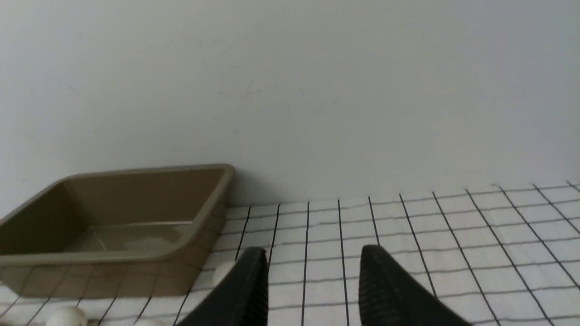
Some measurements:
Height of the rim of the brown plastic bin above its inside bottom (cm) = 8.6
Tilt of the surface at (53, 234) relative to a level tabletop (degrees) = 82
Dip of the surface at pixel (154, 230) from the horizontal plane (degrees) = 1
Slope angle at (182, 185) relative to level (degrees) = 86
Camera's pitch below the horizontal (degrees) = 25
